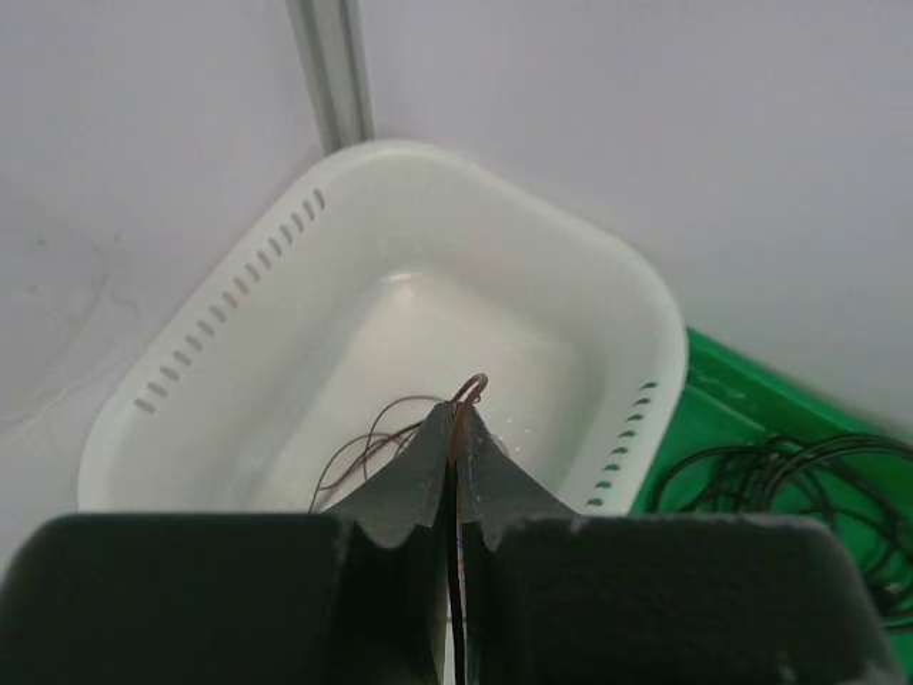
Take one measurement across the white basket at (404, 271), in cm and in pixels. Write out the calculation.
Physical span ~ 33.2 cm
Edges: (167, 325), (682, 330)
Span in pixels = sqrt((682 - 167)**2 + (330 - 325)**2) = 515 px
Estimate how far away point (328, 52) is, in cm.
35.9
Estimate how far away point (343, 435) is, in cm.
48.6
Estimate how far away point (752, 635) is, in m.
0.03
